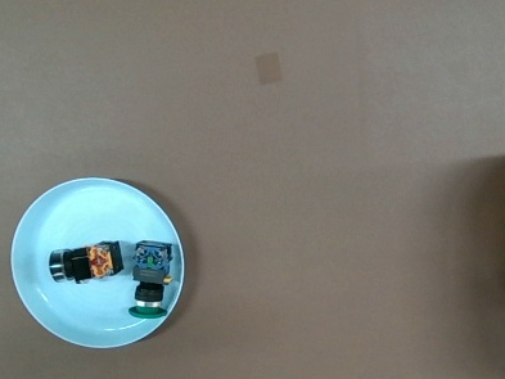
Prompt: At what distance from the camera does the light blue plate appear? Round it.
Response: Roughly 0.53 metres.

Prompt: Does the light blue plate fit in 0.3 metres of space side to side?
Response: Yes.

